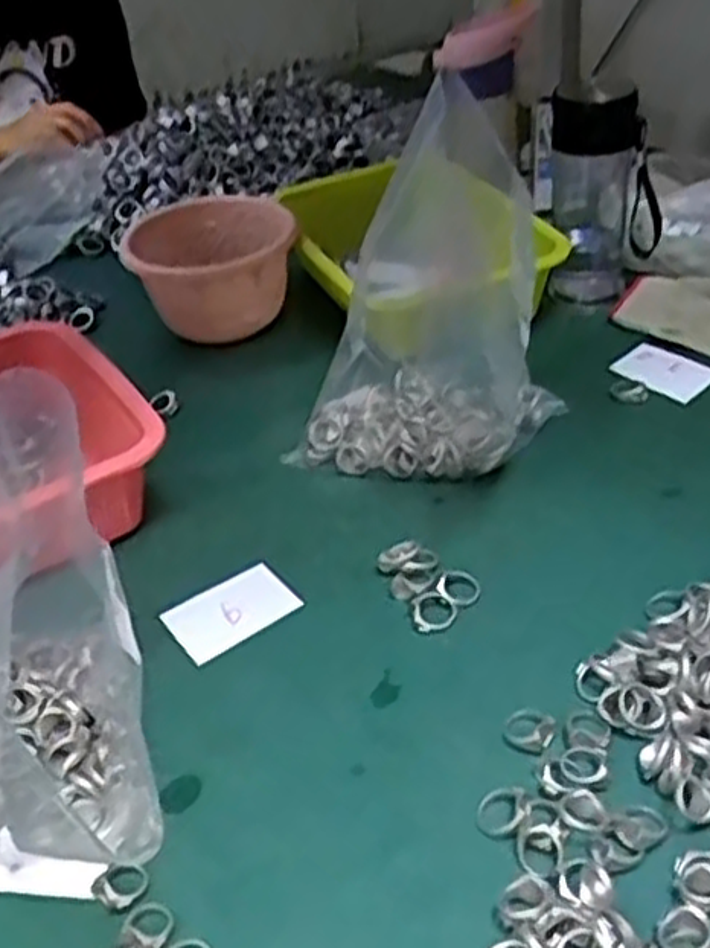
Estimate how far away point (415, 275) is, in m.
0.62
